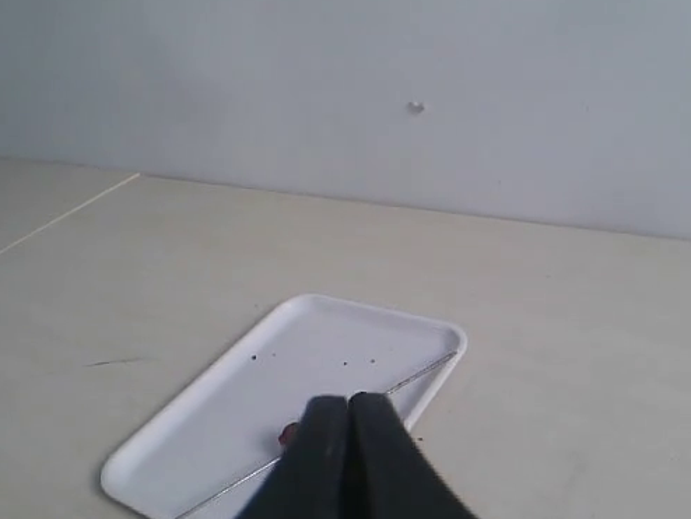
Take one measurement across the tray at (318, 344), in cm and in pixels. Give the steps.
True size ≈ 28.9 cm
Edge pixels: (113, 453), (451, 324)
Size in pixels = √((451 - 113)² + (453 - 324)²) = 362 px
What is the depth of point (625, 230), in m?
0.680
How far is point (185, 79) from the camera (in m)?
0.931
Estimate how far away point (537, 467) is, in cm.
45.6
